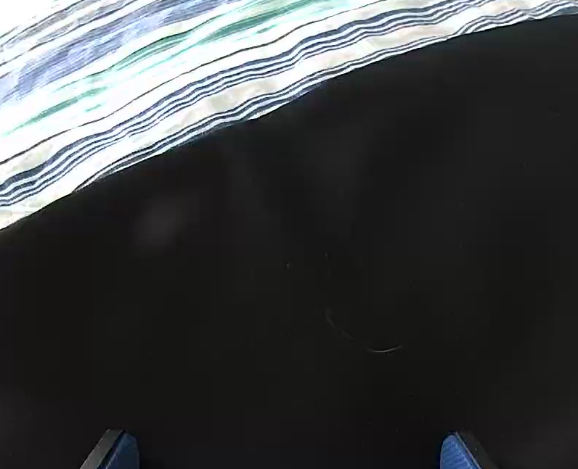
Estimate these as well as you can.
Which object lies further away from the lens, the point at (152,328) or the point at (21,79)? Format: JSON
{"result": "point at (21,79)"}
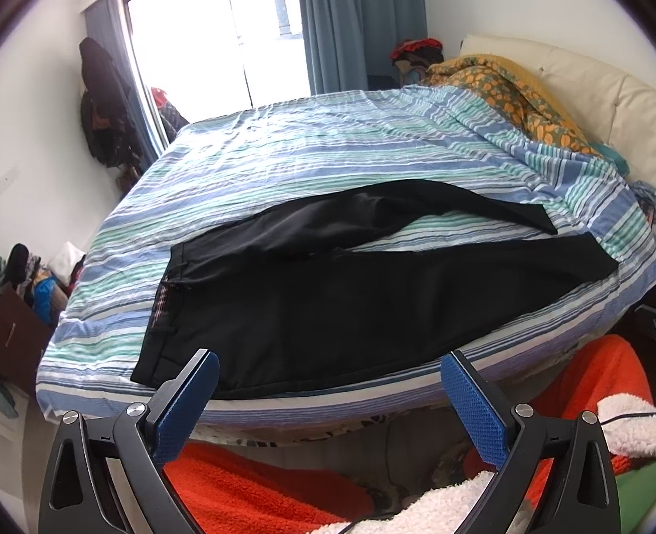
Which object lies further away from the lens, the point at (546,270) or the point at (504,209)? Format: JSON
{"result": "point at (504,209)"}
